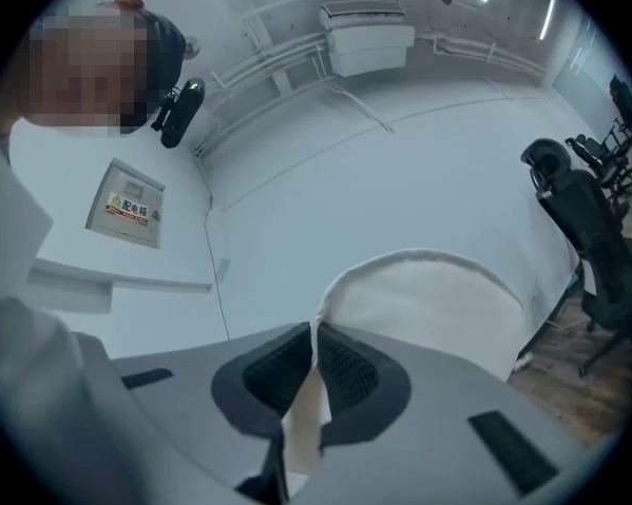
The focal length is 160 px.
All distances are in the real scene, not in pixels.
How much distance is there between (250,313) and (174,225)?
893 mm

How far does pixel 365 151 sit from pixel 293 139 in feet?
2.069

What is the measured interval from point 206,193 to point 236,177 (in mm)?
489

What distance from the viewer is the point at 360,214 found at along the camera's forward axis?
1072 mm

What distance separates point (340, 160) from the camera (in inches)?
45.80

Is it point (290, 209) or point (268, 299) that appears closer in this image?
point (268, 299)

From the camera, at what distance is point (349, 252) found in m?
1.042

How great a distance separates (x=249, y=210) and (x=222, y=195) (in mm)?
382

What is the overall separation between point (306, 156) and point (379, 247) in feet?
2.978

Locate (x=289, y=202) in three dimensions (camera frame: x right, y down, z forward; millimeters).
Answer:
(-209, -393, 1222)

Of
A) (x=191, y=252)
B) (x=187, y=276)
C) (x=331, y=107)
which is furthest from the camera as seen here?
(x=331, y=107)

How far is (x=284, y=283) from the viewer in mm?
1076

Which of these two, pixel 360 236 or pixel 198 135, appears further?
pixel 198 135

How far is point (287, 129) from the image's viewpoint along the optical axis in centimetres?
125.4

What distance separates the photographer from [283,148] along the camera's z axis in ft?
4.076

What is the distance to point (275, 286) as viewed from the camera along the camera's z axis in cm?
108.0

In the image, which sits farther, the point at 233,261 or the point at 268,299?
the point at 233,261

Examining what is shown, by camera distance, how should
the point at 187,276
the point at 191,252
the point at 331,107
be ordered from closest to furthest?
the point at 187,276
the point at 191,252
the point at 331,107

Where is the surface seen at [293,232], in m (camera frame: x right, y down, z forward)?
(-0.164, -0.148, 1.166)

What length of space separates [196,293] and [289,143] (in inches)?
56.11

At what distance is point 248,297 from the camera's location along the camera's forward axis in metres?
1.095

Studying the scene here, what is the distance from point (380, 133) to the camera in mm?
1098

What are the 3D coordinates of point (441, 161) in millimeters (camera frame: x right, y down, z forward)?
(987, -707, 957)
